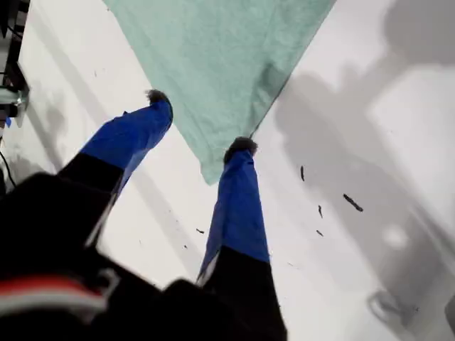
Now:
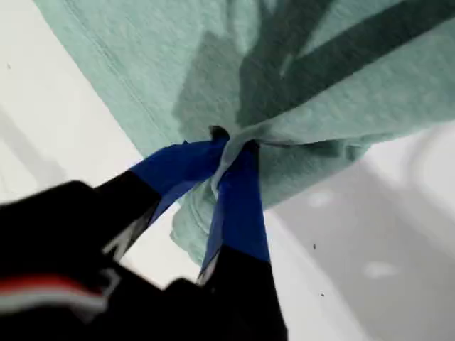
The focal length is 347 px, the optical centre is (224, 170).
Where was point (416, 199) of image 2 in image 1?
[304, 59]
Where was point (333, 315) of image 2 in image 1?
[274, 157]
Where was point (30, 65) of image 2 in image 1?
[127, 45]
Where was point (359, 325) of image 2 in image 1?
[287, 158]
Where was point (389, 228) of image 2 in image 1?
[295, 81]
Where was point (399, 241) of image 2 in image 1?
[299, 87]
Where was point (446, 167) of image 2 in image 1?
[314, 38]
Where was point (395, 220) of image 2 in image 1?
[297, 75]
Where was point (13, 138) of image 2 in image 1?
[105, 97]
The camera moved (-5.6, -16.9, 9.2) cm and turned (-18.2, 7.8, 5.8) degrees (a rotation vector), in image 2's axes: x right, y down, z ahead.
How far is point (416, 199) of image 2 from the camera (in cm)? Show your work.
Same point in image 1: (304, 59)
Lens distortion: small
Without the rotation = (304, 59) rotated by (18.2, -7.8, -5.8) degrees = (245, -84)
Shift in y = -84 - 199 = -283 px
Pixels from centre = -84 - 170 = -254 px
Depth = (focal length × move down - pixels from centre × move ahead) / shift = (347 × (-16.9) - (-254) × 9.2) / (-283) = (-5864.3 - (-2336.8)) / (-283) = -3527.5 / (-283) = 12.5 cm
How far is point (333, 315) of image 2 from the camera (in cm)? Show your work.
Same point in image 1: (274, 157)
Lens distortion: small
Without the rotation = (274, 157) rotated by (18.2, -7.8, -5.8) degrees = (220, 39)
Shift in y = 39 - 315 = -276 px
Pixels from centre = 39 - 170 = -131 px
Depth = (focal length × move down - pixels from centre × move ahead) / shift = (347 × (-16.9) - (-131) × 9.2) / (-276) = (-5864.3 - (-1205.2)) / (-276) = -4659.1 / (-276) = 16.9 cm
